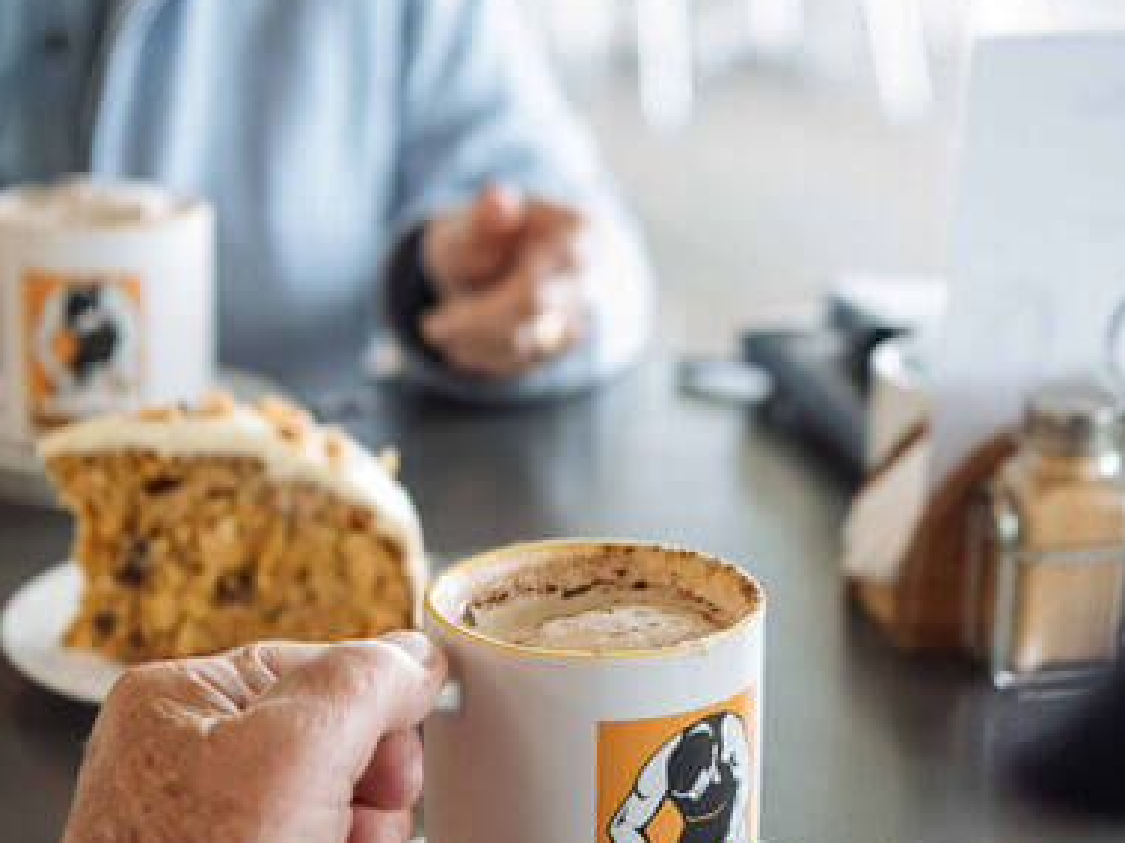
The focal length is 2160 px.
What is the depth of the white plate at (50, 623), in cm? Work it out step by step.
Edges: (34, 576), (95, 707)
Real size ≈ 7.2 cm
Size in the image = √((95 − 34)² + (707 − 576)²) = 145 px
Depth = focal length × real size ÷ size in the image = 2160 × 7.2 ÷ 145 = 107.3 cm
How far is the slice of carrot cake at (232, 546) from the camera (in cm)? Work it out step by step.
Edges: (74, 530), (421, 530)
Real size ≈ 17.3 cm
Size in the image = 421 − 74 = 347 px
Depth = focal length × real size ÷ size in the image = 2160 × 17.3 ÷ 347 = 107.7 cm
